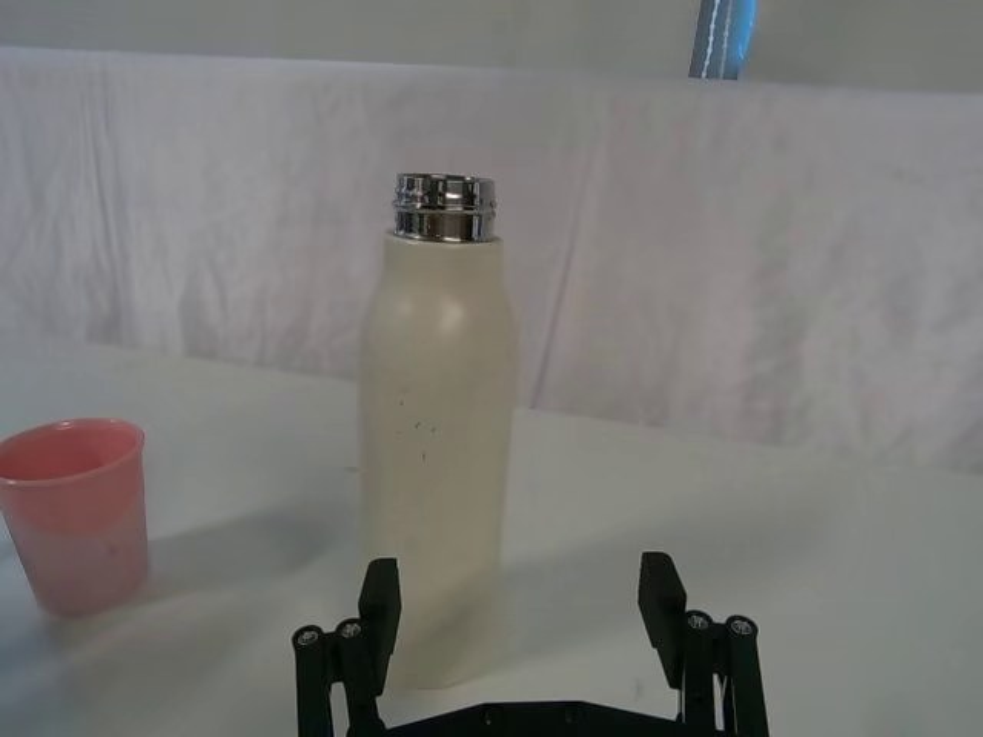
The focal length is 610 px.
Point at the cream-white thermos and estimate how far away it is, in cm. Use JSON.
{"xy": [438, 446], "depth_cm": 23.4}
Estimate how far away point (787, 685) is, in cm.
29.2
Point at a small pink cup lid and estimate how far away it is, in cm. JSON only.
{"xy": [76, 512], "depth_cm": 28.4}
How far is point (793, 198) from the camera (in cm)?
53.9
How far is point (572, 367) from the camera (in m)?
0.629
